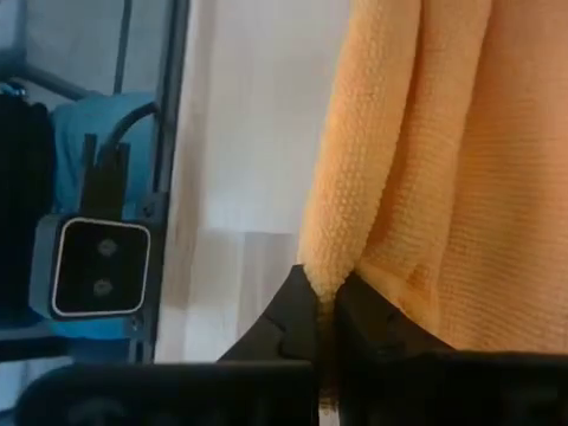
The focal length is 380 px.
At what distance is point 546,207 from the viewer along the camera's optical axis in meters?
0.106

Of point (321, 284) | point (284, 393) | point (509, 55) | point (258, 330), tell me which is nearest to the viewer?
point (284, 393)

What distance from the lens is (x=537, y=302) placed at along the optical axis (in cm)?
10.5

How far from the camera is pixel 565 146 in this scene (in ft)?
0.344

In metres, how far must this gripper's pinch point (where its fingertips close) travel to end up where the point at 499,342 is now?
0.056

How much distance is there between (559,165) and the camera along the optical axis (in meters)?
0.105

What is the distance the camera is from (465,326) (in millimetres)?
115

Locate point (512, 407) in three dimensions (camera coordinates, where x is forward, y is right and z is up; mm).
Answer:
(36, 21, -18)

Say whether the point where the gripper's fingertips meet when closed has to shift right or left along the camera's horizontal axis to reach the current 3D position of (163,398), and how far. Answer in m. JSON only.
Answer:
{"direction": "left", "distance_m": 0.019}

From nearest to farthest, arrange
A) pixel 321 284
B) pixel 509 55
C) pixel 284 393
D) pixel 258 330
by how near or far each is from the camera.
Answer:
1. pixel 284 393
2. pixel 258 330
3. pixel 321 284
4. pixel 509 55

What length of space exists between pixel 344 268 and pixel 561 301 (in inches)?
2.35

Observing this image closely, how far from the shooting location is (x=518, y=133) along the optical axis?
112mm

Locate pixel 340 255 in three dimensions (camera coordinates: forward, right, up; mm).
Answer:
(94, 14, -10)

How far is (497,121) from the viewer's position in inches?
4.57

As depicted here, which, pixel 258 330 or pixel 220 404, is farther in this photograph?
pixel 258 330

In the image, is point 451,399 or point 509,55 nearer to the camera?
point 451,399

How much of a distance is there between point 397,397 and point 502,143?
9.2 centimetres

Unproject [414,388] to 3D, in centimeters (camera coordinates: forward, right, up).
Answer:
(4.7, 1.6, -2.2)

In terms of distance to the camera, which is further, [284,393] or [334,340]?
[334,340]

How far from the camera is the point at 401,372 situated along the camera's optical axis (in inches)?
2.08

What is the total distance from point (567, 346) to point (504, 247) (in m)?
0.029

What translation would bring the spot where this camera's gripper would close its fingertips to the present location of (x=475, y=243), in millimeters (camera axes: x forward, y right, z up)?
(7, 49, 10)

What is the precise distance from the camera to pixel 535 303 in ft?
0.345

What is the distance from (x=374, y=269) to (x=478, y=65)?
74mm
